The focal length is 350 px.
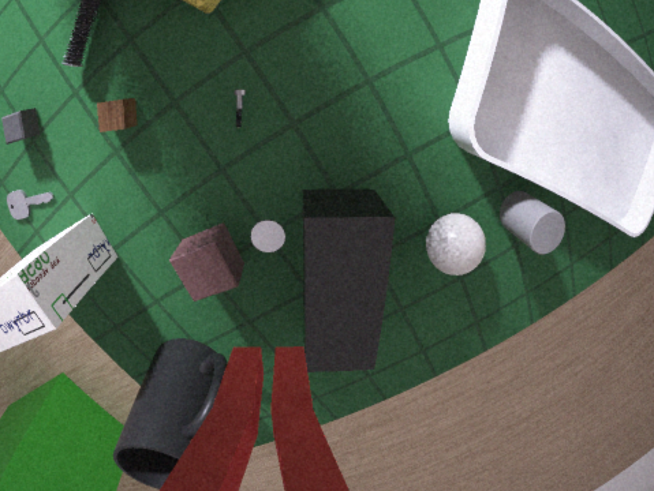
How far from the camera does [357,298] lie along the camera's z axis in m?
0.208

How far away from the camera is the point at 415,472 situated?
1552mm

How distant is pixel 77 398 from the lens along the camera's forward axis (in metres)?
1.094

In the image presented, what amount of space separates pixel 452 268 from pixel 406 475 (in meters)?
1.818

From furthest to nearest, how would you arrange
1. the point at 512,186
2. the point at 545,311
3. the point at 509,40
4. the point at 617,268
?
the point at 617,268 > the point at 545,311 > the point at 512,186 > the point at 509,40

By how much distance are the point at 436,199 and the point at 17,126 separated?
307 millimetres

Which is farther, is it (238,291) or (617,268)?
(617,268)

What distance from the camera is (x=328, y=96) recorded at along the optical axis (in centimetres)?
20.9

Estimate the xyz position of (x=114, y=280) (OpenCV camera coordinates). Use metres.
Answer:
(-0.173, 0.027, 0.250)

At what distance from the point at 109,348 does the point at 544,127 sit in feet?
1.371

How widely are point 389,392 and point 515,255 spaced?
0.176 metres

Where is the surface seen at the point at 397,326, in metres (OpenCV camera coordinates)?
(0.061, 0.068, 0.290)

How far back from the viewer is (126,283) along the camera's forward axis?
0.825 ft

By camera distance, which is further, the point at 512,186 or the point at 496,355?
the point at 496,355

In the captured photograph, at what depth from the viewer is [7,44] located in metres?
0.156

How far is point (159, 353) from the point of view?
26.5cm

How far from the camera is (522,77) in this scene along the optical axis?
20.7 centimetres

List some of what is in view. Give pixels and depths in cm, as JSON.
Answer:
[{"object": "ball", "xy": [455, 244], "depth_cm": 21.7}, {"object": "coin", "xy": [268, 235], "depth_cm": 24.3}, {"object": "mug", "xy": [168, 409], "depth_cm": 20.8}, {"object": "block", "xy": [344, 277], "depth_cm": 20.2}, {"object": "box", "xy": [43, 287], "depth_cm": 15.6}, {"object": "bolt", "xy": [239, 105], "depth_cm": 20.1}]
